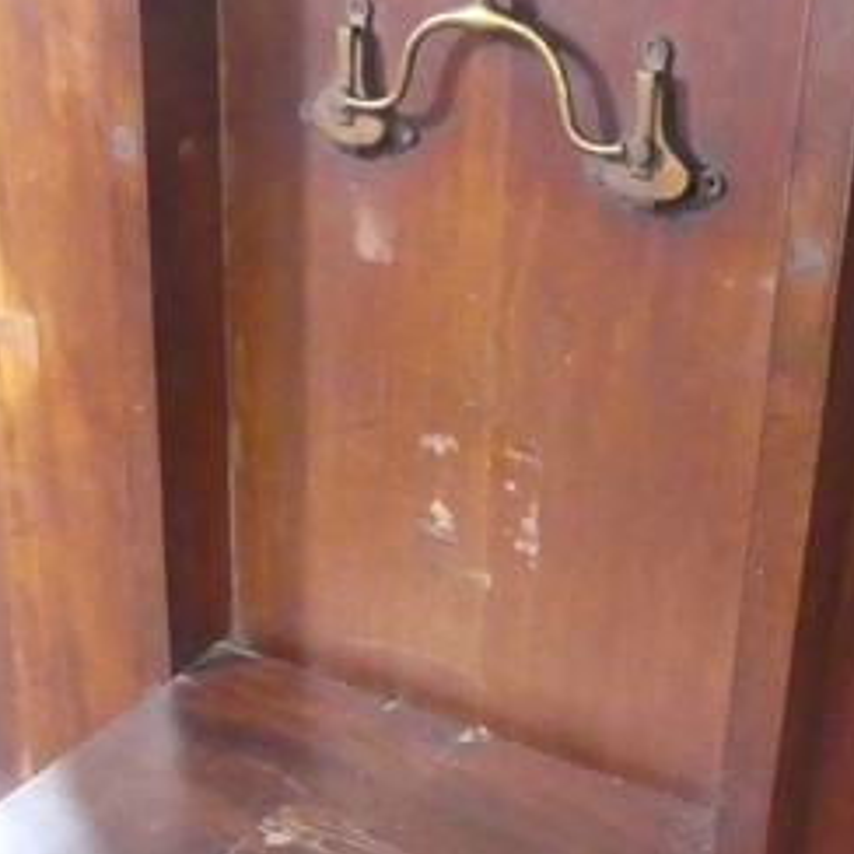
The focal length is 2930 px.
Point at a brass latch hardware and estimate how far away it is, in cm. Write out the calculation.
Position in the image: (484, 15)
Opposite edges: (337, 29), (722, 180)
Apparent size = sqrt((722 - 337)^2 + (180 - 29)^2) = 414 px
True size: about 20.1 cm
Depth = focal length * true size / apparent size = 2930 * 20.1 / 414 = 142.3 cm
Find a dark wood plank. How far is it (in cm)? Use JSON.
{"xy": [799, 453], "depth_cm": 136.9}
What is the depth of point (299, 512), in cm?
164.0
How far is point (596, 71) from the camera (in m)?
1.421
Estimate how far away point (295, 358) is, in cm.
159.6
